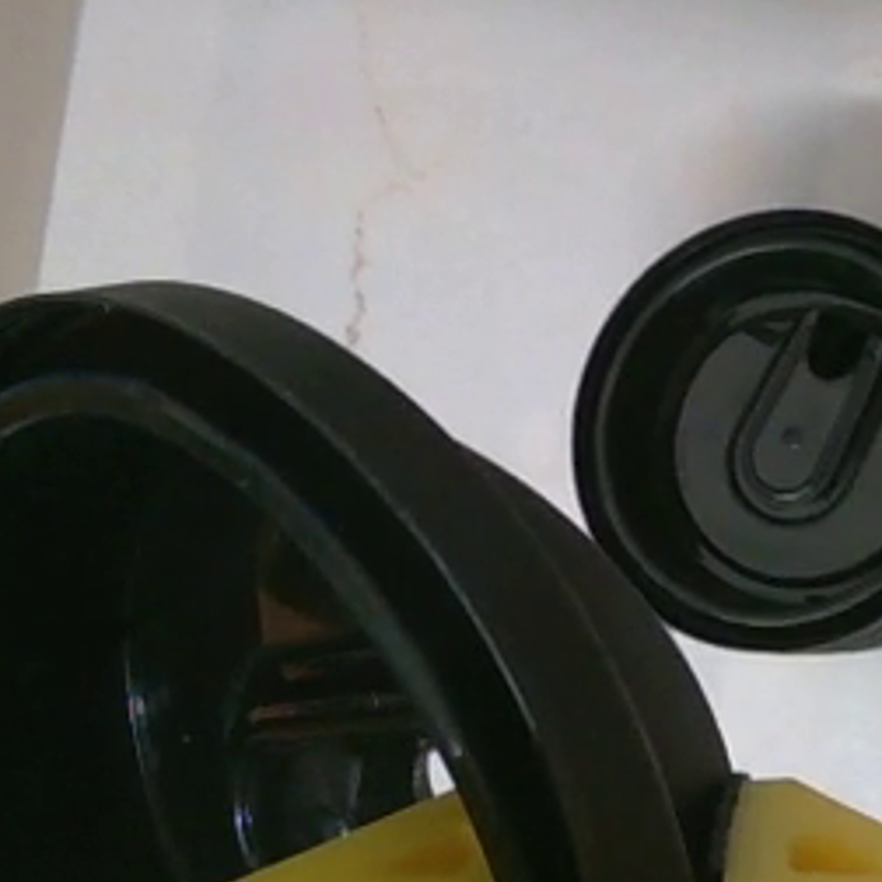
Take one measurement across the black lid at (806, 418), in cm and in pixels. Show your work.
True size ≈ 8.8 cm
Endpoints: (806, 211), (806, 649)
Size in pixels = 649 - 211 = 438 px
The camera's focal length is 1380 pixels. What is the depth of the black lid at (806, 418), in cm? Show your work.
Distance from the camera = focal length * true size / size in pixels = 1380 * 8.8 / 438 = 27.7 cm
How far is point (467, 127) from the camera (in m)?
0.42
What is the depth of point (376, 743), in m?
0.12
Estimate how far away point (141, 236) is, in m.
0.53
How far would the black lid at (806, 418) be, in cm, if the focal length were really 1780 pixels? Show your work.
Distance from the camera = focal length * true size / size in pixels = 1780 * 8.8 / 438 = 35.8 cm
